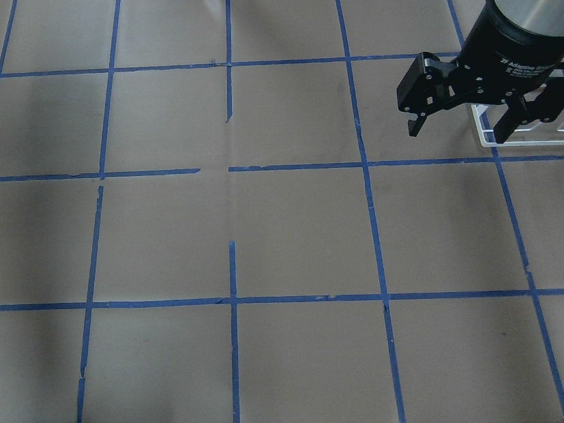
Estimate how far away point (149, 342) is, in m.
0.767
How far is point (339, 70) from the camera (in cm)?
95.8
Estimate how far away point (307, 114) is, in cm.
92.4
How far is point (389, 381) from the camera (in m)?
0.723
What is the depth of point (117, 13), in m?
1.057
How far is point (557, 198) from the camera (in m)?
0.829
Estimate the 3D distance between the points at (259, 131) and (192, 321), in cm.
37.0
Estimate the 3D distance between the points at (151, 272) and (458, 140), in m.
0.609
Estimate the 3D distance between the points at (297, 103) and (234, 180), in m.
0.209
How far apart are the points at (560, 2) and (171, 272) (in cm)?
64.1
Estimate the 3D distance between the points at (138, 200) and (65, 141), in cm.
20.3
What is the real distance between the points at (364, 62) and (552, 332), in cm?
56.8
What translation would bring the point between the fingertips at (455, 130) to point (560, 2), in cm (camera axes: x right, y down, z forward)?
-2.3, -7.0, -19.5
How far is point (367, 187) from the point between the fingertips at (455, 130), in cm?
33.8
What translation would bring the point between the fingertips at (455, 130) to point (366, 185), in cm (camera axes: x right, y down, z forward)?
0.4, 6.6, 33.4
